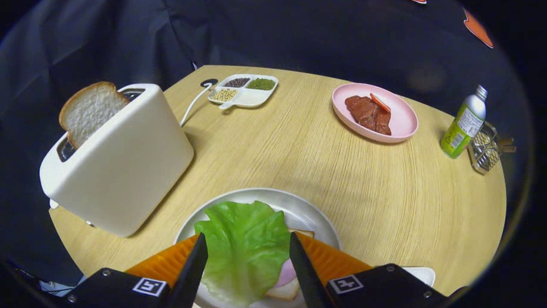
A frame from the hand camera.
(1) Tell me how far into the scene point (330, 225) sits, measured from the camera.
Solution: around 203 mm
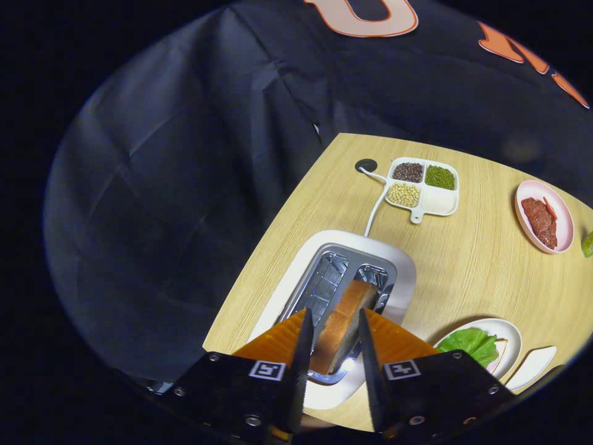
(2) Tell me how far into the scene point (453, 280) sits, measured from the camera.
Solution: around 245 mm
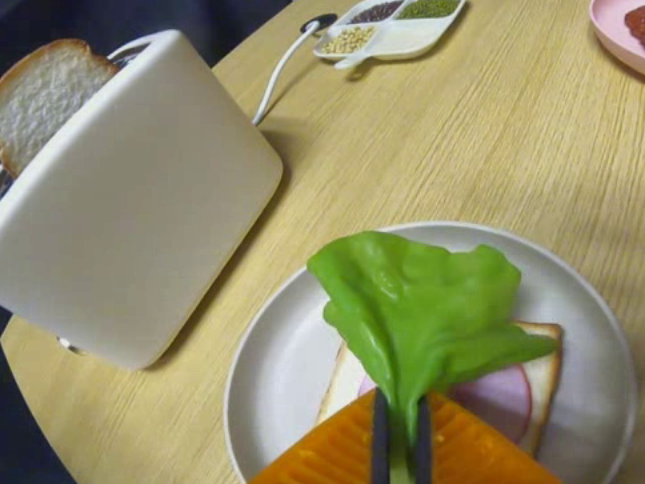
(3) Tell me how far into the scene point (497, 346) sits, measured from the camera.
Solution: around 150 mm
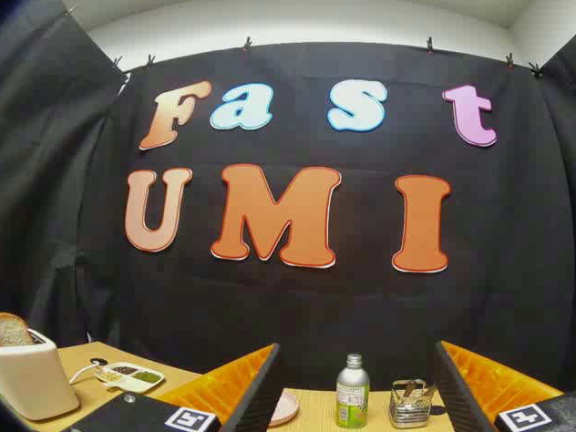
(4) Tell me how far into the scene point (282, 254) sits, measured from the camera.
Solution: around 836 mm
